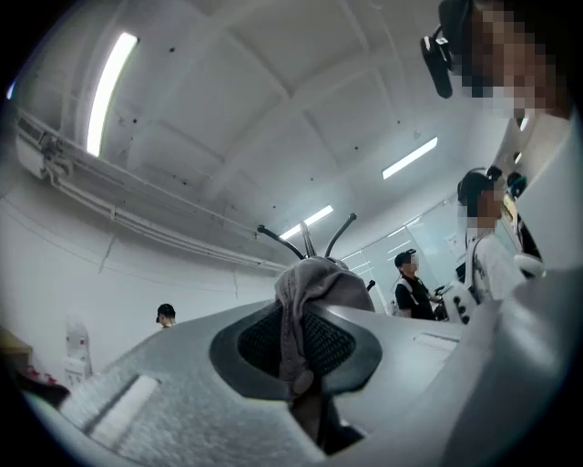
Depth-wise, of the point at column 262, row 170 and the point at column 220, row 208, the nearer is the point at column 262, row 170.
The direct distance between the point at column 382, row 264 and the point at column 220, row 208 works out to 3.77 m.
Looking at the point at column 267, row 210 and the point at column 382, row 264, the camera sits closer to the point at column 382, row 264.
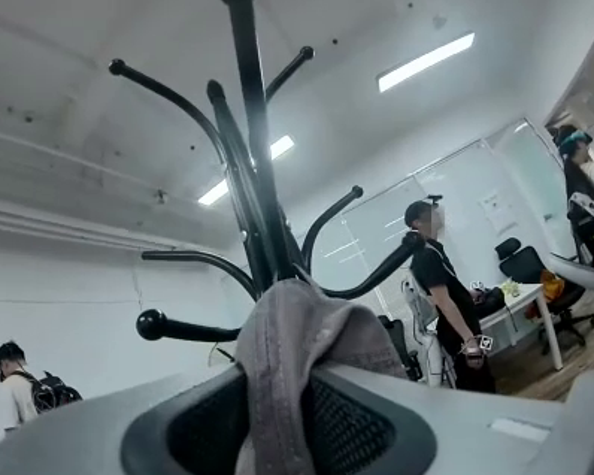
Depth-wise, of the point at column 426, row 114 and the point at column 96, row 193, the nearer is the point at column 96, row 193.
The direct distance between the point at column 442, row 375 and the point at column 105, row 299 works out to 3.21 m.
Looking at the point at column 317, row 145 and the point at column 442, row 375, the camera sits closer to the point at column 442, row 375.
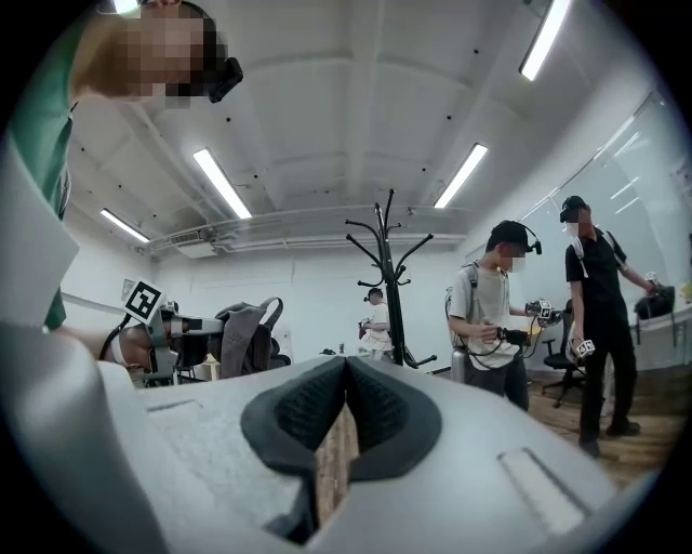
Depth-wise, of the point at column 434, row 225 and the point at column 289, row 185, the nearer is the point at column 289, row 185.
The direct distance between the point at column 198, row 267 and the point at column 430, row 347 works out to 5.71 m.
